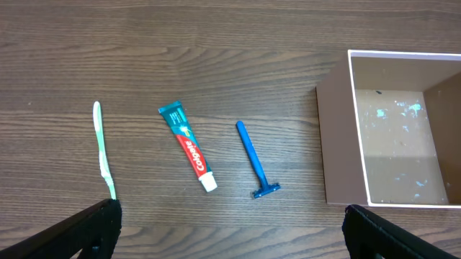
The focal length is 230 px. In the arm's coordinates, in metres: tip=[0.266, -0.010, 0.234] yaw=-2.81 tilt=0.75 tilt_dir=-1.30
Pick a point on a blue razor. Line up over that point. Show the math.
Blue razor: at (268, 188)
Where the gripper would land: (221, 204)
Error right in the picture ≈ 0.065 m
Error up in the picture ≈ 0.023 m
Picture right, in the arm's axes = (cos(yaw), sin(yaw)) = (cos(-2.81), sin(-2.81)) = (-0.946, -0.326)
Picture up, in the arm's axes = (-sin(yaw), cos(yaw)) = (0.326, -0.946)
Move = error right · picture right + error up · picture up = 0.065 · (-0.946, -0.326) + 0.023 · (0.326, -0.946) = (-0.054, -0.043) m
New position = tip + move = (0.266, -0.010) + (-0.054, -0.043) = (0.212, -0.053) m
Length of the move = √((-0.054)² + (-0.043)²) = 0.069 m
Lined up to begin with (within 0.02 m)? 0.069 ≥ 0.02, so no
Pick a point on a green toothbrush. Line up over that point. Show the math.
Green toothbrush: at (96, 107)
Where the gripper would land: (221, 204)
Error right in the picture ≈ -0.191 m
Error up in the picture ≈ 0.139 m
Picture right, in the arm's axes = (cos(yaw), sin(yaw)) = (cos(-2.81), sin(-2.81)) = (-0.946, -0.326)
Picture up, in the arm's axes = (-sin(yaw), cos(yaw)) = (0.326, -0.946)
Move = error right · picture right + error up · picture up = -0.191 · (-0.946, -0.326) + 0.139 · (0.326, -0.946) = (0.226, -0.069) m
New position = tip + move = (0.266, -0.010) + (0.226, -0.069) = (0.492, -0.079) m
Length of the move = √(0.226² + (-0.069)²) = 0.236 m
Lined up to begin with (within 0.02 m)? 0.236 ≥ 0.02, so no
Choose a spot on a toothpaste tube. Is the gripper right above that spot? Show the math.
Toothpaste tube: at (171, 111)
Where the gripper would land: (221, 204)
Error right in the picture ≈ -0.077 m
Error up in the picture ≈ 0.133 m
Picture right, in the arm's axes = (cos(yaw), sin(yaw)) = (cos(-2.81), sin(-2.81)) = (-0.946, -0.326)
Picture up, in the arm's axes = (-sin(yaw), cos(yaw)) = (0.326, -0.946)
Move = error right · picture right + error up · picture up = -0.077 · (-0.946, -0.326) + 0.133 · (0.326, -0.946) = (0.116, -0.101) m
New position = tip + move = (0.266, -0.010) + (0.116, -0.101) = (0.382, -0.111) m
Length of the move = √(0.116² + (-0.101)²) = 0.154 m
Lined up (within 0.02 m)? 0.154 ≥ 0.02, so no
